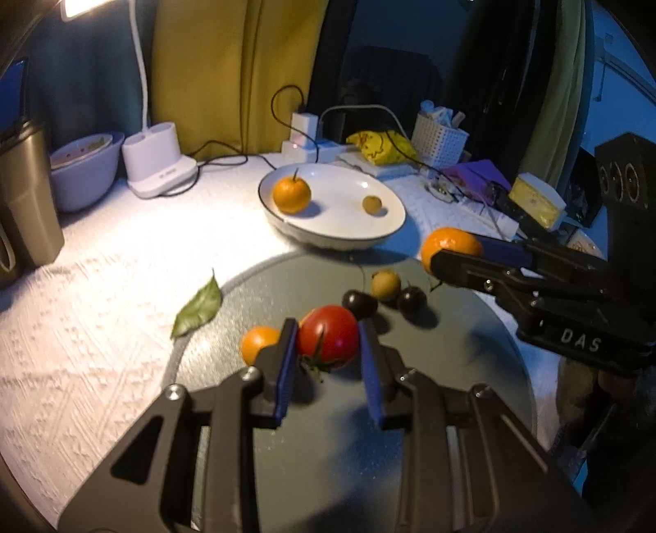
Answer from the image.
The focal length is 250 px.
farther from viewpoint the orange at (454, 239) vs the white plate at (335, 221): white plate
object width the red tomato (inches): 1
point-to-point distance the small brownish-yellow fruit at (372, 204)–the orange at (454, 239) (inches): 7
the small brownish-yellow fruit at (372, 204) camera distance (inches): 12
